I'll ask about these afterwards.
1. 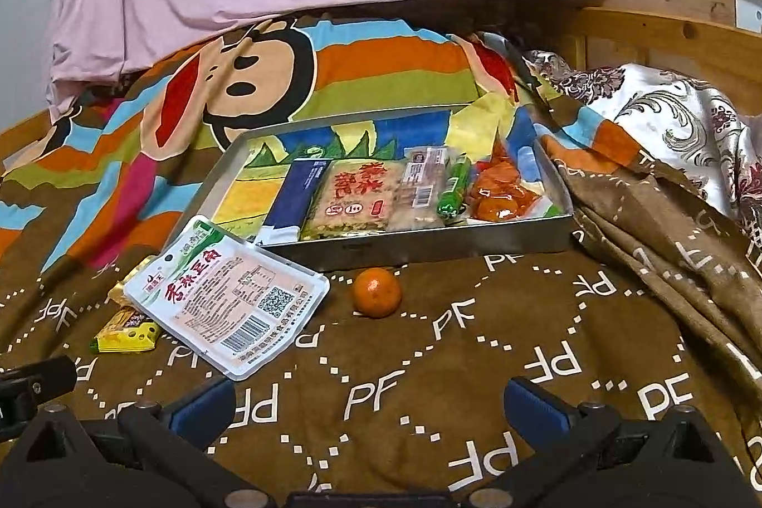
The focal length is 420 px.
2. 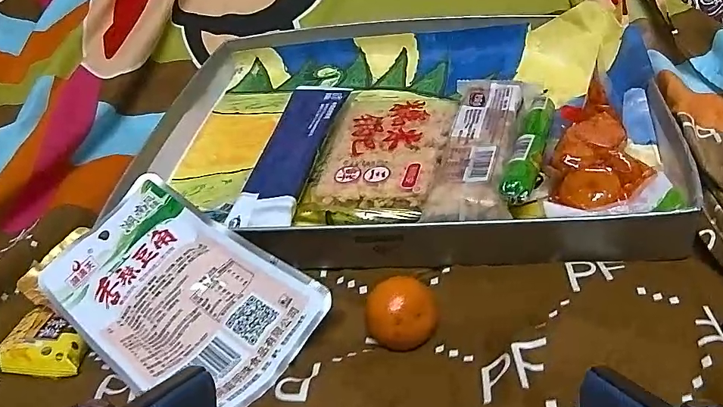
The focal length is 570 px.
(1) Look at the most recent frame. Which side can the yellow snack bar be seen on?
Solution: left
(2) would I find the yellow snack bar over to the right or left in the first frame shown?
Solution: left
